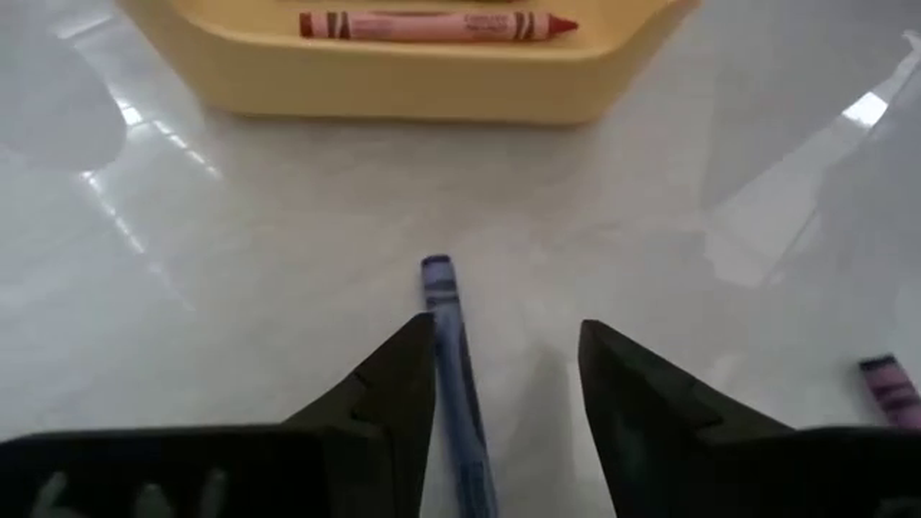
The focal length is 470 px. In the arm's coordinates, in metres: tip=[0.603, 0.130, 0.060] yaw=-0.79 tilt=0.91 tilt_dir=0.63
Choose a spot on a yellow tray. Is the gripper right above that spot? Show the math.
Yellow tray: pixel (261, 71)
Where the gripper would land: (490, 361)
Offset right in the picture ~ -0.068 m
Offset up in the picture ~ 0.065 m
Picture right, in the arm's axes = (cos(yaw), sin(yaw)) = (cos(-0.79), sin(-0.79)) = (0.704, -0.710)
Picture up, in the arm's axes = (-sin(yaw), cos(yaw)) = (0.710, 0.704)
Move = offset right * picture right + offset up * picture up = -0.068 * (0.704, -0.710) + 0.065 * (0.710, 0.704) = (-0.002, 0.094) m
New position = tip + move = (0.603, 0.130) + (-0.002, 0.094) = (0.601, 0.224) m
Length of the move = sqrt((-0.002)**2 + 0.094**2) = 0.094 m
Lined up (within 0.02 m)? 0.094 >= 0.02, so no
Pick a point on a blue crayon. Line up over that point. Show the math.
Blue crayon: pixel (439, 279)
Where the gripper would land: (490, 361)
Offset right in the picture ~ -0.016 m
Offset up in the picture ~ 0.020 m
Picture right, in the arm's axes = (cos(yaw), sin(yaw)) = (cos(-0.79), sin(-0.79)) = (0.704, -0.710)
Picture up, in the arm's axes = (-sin(yaw), cos(yaw)) = (0.710, 0.704)
Move = offset right * picture right + offset up * picture up = -0.016 * (0.704, -0.710) + 0.020 * (0.710, 0.704) = (0.003, 0.025) m
New position = tip + move = (0.603, 0.130) + (0.003, 0.025) = (0.606, 0.155) m
Length of the move = sqrt(0.003**2 + 0.025**2) = 0.025 m
Lined up before moving (within 0.02 m)? 0.025 >= 0.02, so no
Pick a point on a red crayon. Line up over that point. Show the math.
Red crayon: pixel (382, 26)
Where the gripper would land: (490, 361)
Offset right in the picture ~ -0.039 m
Offset up in the picture ~ 0.097 m
Picture right, in the arm's axes = (cos(yaw), sin(yaw)) = (cos(-0.79), sin(-0.79)) = (0.704, -0.710)
Picture up, in the arm's axes = (-sin(yaw), cos(yaw)) = (0.710, 0.704)
Move = offset right * picture right + offset up * picture up = -0.039 * (0.704, -0.710) + 0.097 * (0.710, 0.704) = (0.041, 0.096) m
New position = tip + move = (0.603, 0.130) + (0.041, 0.096) = (0.644, 0.226) m
Length of the move = sqrt(0.041**2 + 0.096**2) = 0.104 m
Lined up before moving (within 0.02 m)? 0.104 >= 0.02, so no
